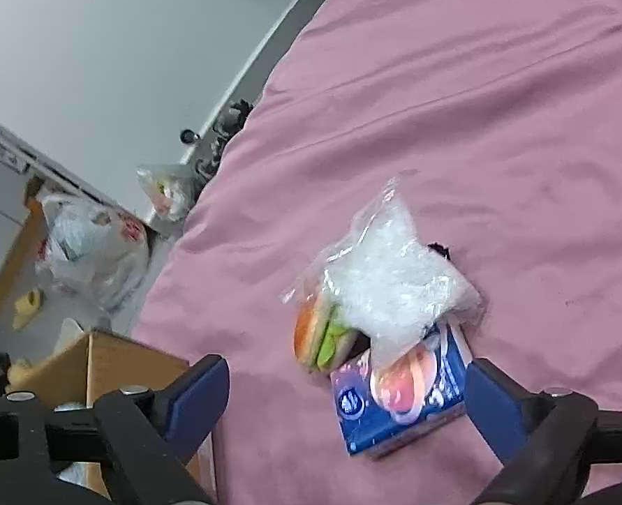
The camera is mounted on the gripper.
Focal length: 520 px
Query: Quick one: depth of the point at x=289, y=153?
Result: roughly 37.9 centimeters
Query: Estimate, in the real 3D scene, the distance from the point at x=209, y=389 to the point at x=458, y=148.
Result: roughly 21.7 centimeters
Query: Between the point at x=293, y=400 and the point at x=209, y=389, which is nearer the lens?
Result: the point at x=209, y=389
